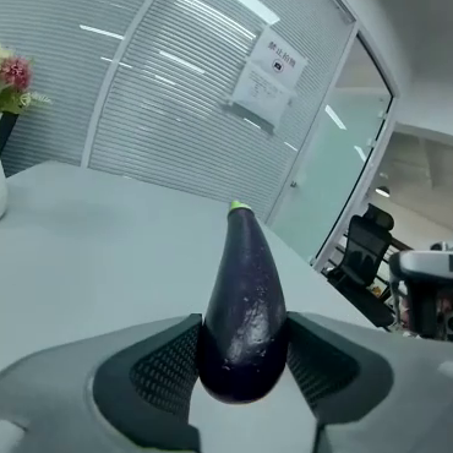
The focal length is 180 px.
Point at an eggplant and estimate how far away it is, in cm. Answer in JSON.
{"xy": [245, 299], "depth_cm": 10.4}
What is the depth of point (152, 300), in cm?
27.0
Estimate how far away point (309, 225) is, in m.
1.955
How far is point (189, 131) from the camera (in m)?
0.818
